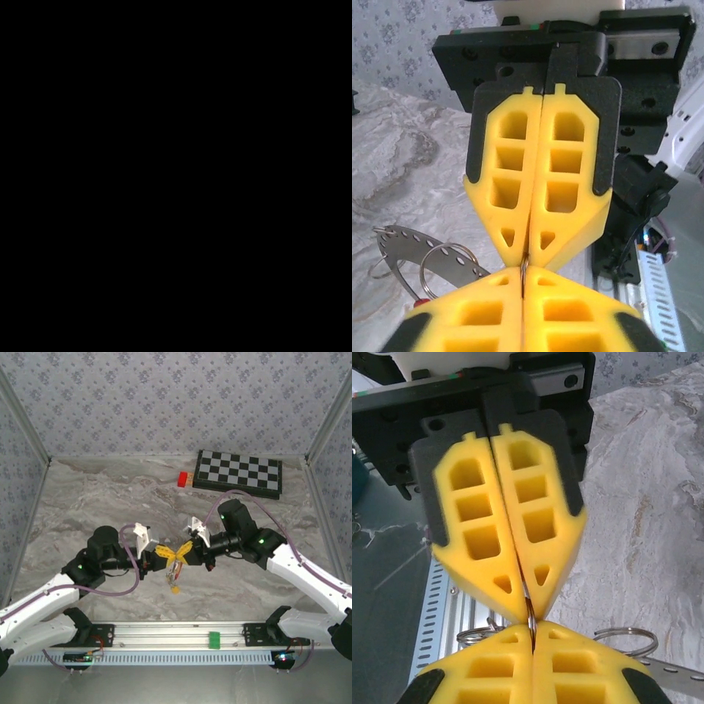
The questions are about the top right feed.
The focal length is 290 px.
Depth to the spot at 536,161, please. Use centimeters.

Approximately 9.7 cm.

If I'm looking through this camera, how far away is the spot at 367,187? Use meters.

Approximately 0.417 m.

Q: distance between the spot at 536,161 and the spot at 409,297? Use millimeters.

Approximately 288 mm.

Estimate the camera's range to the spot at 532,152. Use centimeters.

Approximately 9.8 cm.

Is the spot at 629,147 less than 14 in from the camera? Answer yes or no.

Yes.

